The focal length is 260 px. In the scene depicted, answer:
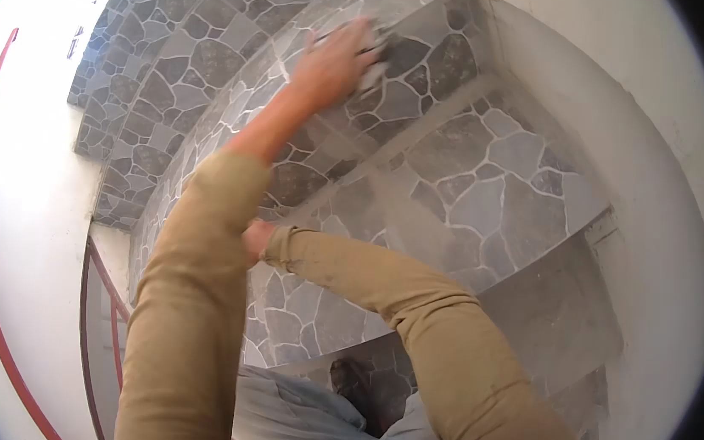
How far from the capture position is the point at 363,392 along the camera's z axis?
594 millimetres

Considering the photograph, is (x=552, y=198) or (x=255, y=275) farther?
(x=255, y=275)

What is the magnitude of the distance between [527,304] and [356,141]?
1.732ft

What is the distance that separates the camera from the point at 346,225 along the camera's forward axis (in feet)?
1.78

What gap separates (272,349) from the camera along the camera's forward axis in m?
0.56

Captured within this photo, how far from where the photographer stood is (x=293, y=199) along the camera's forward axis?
59.3 centimetres

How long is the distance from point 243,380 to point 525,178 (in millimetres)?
582

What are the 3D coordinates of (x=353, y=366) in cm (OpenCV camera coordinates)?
(1.1, 40.8, 65.0)

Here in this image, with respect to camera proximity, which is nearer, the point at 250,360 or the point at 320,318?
the point at 320,318

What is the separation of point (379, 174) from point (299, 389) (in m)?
0.48

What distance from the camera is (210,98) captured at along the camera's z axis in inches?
23.45

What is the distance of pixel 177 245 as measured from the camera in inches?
8.04

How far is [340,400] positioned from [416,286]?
422mm

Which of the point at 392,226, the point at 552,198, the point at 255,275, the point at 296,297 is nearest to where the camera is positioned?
the point at 552,198

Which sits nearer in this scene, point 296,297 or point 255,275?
point 296,297

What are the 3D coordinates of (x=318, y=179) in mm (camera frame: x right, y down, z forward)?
(-71, -86, 559)

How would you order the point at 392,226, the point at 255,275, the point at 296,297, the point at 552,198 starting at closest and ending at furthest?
the point at 552,198
the point at 392,226
the point at 296,297
the point at 255,275

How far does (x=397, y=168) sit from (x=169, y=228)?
1.367 feet

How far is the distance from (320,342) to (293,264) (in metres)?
0.26

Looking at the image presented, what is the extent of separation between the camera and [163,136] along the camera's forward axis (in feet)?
2.04

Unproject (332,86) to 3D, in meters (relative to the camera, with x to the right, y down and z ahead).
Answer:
(-0.023, -0.172, 0.305)

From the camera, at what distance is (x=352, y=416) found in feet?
1.58

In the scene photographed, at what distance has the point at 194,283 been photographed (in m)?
0.20
